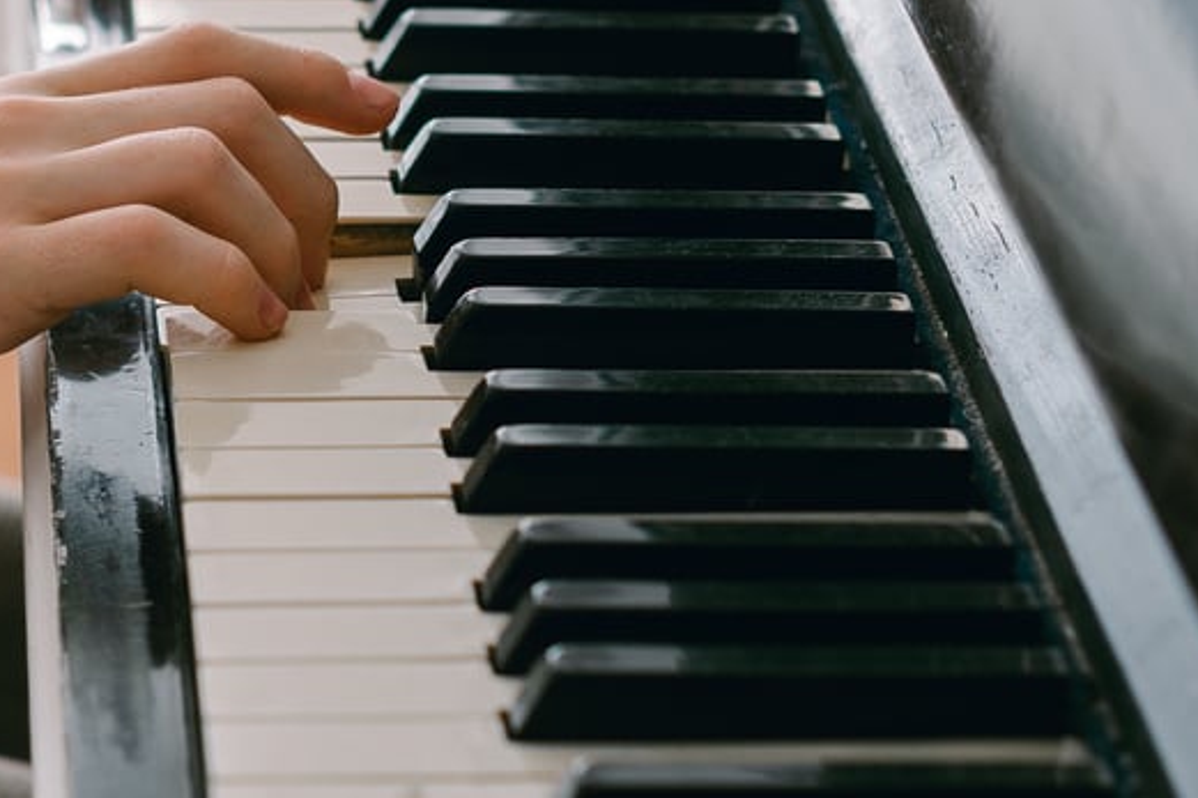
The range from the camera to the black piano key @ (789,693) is 58 cm.
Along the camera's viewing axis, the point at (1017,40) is 66 cm out.
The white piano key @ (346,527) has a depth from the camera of 61 cm.
